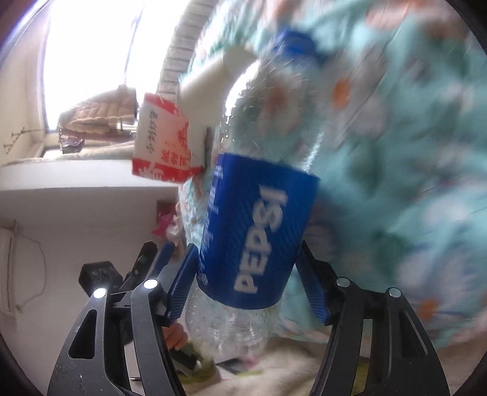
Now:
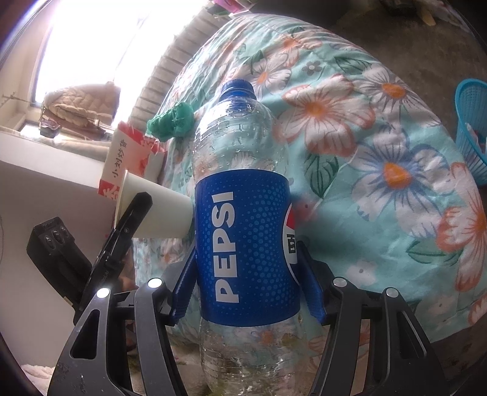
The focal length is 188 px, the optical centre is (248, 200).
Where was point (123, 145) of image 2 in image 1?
[153, 116]
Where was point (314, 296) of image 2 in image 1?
on the gripper
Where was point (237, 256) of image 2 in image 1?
moved
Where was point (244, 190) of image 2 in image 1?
moved
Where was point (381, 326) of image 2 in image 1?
on the gripper
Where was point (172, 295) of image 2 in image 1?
on the gripper
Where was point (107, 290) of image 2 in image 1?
on the gripper
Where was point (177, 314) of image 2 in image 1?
on the gripper
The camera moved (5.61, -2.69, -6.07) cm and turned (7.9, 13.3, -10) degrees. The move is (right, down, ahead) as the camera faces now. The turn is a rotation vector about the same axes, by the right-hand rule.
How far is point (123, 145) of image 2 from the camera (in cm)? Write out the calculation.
Match in image 1: (153, 116)
Lens distortion: too large to triangulate
Depth ~ 29.8 cm
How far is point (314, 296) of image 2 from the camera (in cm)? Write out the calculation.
Match in image 1: it moves with the camera, so can't triangulate
Depth ~ 7.4 cm
